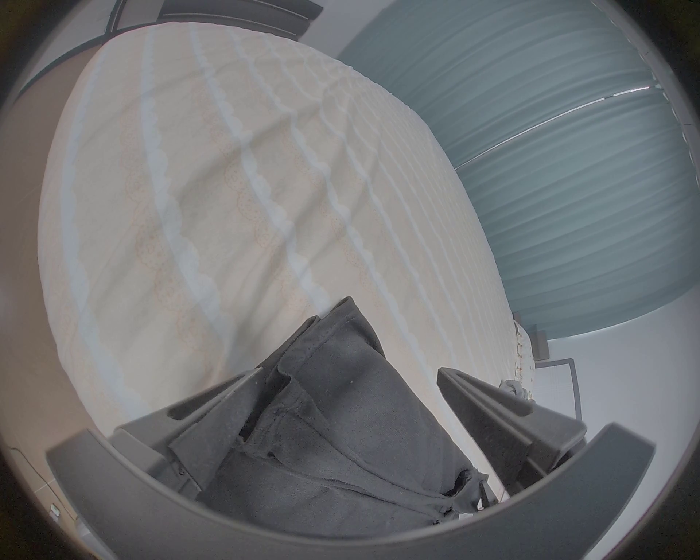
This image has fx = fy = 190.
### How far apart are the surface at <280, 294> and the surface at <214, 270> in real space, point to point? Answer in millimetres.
49

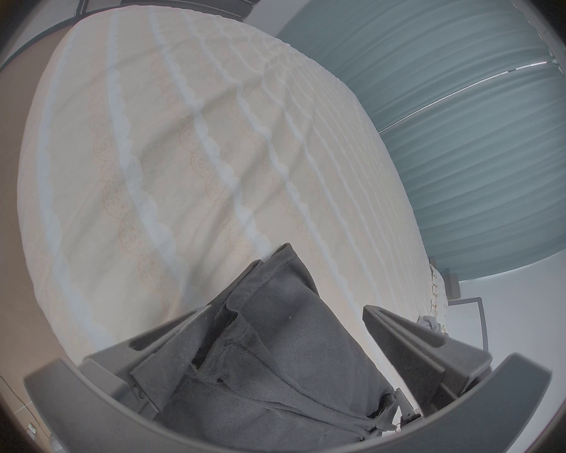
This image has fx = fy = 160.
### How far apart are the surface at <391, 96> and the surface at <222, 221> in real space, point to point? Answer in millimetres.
1725

